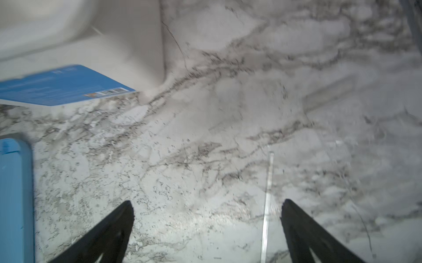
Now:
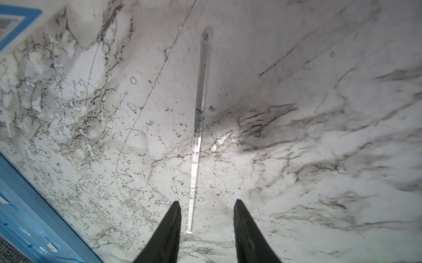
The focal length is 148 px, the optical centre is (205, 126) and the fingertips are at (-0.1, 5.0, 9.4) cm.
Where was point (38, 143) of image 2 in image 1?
[74, 146]
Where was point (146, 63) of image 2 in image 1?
[165, 116]
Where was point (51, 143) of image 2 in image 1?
[84, 147]
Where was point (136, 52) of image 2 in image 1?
[162, 112]
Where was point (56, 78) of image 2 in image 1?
[117, 113]
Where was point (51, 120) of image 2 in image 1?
[96, 133]
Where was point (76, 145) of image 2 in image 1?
[102, 151]
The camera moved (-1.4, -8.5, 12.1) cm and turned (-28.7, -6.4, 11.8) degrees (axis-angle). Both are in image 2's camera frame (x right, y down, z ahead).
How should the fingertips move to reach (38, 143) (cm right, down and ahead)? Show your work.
In image 1: (74, 146)
Lens distortion: small
Corrected for the turn = (74, 146) rotated by (28.7, 6.4, -11.8) degrees = (98, 95)
Disparity in x = 98 - 38 = 60 px
Pixels from centre = 98 - 205 = -107 px
Depth = (focal length × move right - pixels from centre × move ahead) / disparity = (148 × (-1.4) - (-107) × 12.1) / 60 = (-207.2 - (-1294.7)) / 60 = 1087.5 / 60 = 18.1 cm
Right of the camera ≈ -20.5 cm
Down from the camera ≈ 1.9 cm
Offset = (right, down, depth) - fingertips = (-20.5, 1.9, 18.1) - (-0.1, 5.0, 9.4) = (-20.4, -3.1, 8.7) cm
If I closed now, would that point be between the fingertips? no
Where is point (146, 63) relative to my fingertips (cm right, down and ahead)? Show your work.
In image 1: (165, 116)
Lens distortion: small
Corrected for the turn = (165, 116) rotated by (28.7, 6.4, -11.8) degrees = (168, 42)
Disparity in x = 168 - 146 = 22 px
Pixels from centre = 168 - 205 = -37 px
Depth = (focal length × move right - pixels from centre × move ahead) / disparity = (148 × (-1.4) - (-37) × 12.1) / 22 = (-207.2 - (-447.7)) / 22 = 240.5 / 22 = 10.9 cm
Right of the camera ≈ -4.3 cm
Down from the camera ≈ -4.4 cm
Offset = (right, down, depth) - fingertips = (-4.3, -4.4, 10.9) - (-0.1, 5.0, 9.4) = (-4.2, -9.4, 1.5) cm
If I closed now, would that point be between the fingertips? no
